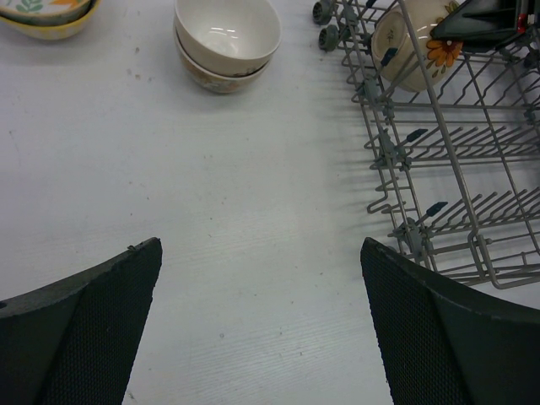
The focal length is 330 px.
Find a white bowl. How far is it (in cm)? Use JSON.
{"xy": [231, 37], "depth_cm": 40.1}
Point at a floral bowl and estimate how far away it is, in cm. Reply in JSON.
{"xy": [391, 34], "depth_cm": 40.2}
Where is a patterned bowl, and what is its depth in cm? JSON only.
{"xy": [42, 13], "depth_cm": 35.4}
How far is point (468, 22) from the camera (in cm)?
36.7
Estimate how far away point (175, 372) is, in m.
0.323
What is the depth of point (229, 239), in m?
0.375
